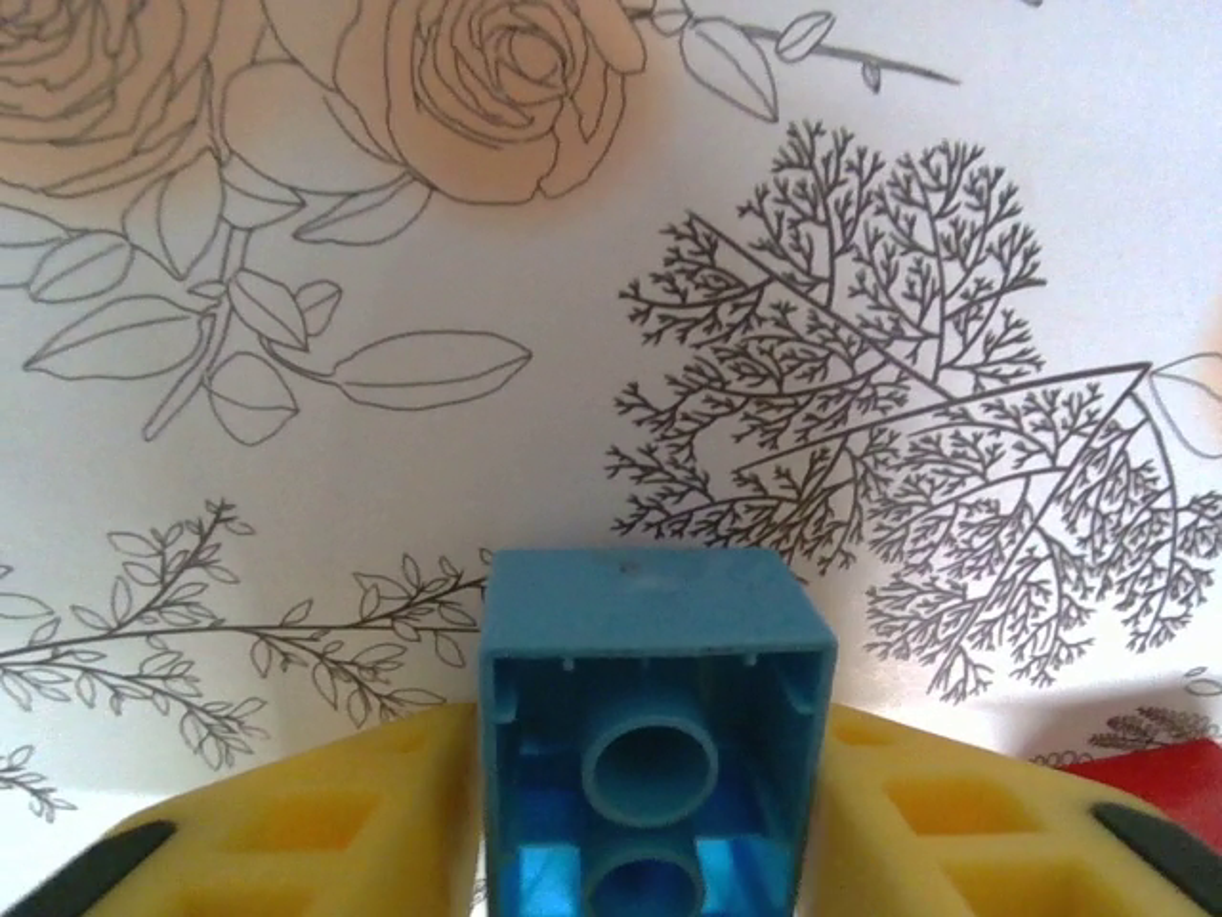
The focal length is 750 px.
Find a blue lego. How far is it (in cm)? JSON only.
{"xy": [653, 640], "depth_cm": 6.9}
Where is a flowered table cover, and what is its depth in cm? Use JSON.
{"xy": [860, 191], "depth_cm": 7.7}
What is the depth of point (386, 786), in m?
0.070
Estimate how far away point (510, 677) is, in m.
0.072
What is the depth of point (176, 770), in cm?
9.1
